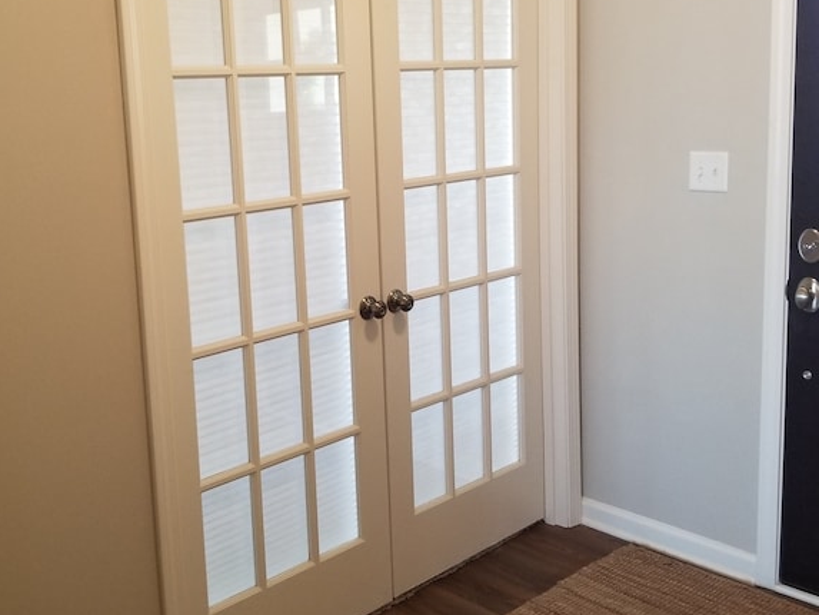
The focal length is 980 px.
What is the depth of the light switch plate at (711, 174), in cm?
282.8
